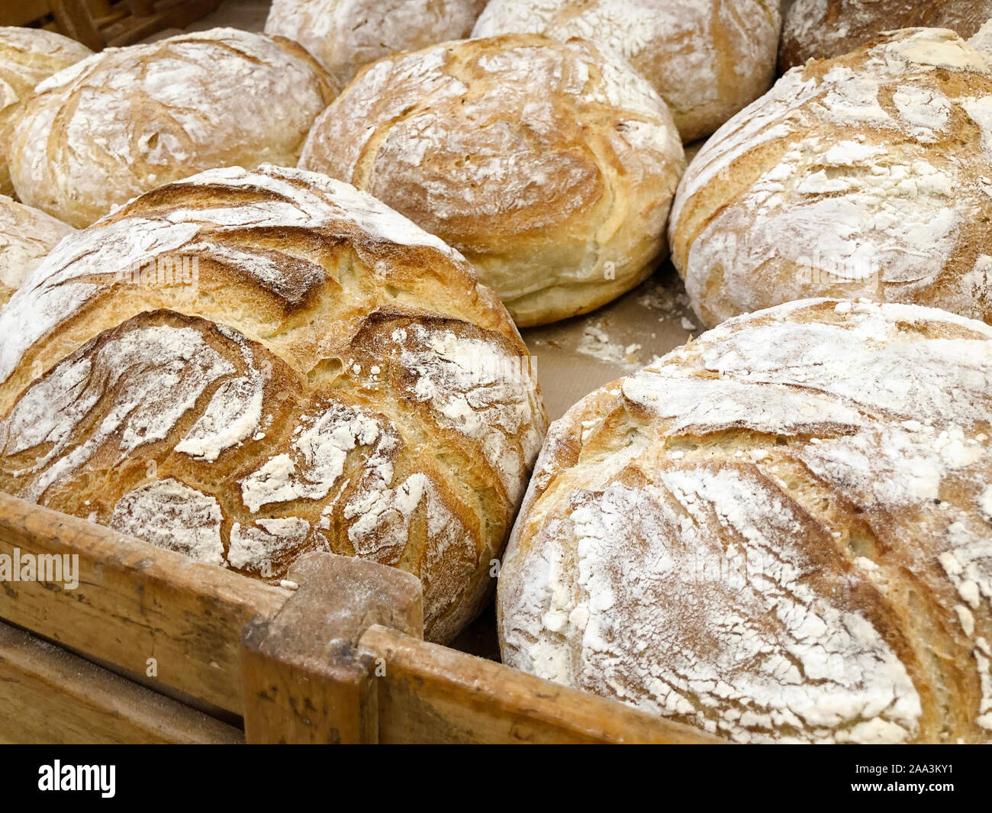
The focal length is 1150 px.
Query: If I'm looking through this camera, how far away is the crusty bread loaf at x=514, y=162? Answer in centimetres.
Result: 76.2 centimetres
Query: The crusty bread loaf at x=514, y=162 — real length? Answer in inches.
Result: 9.4 inches
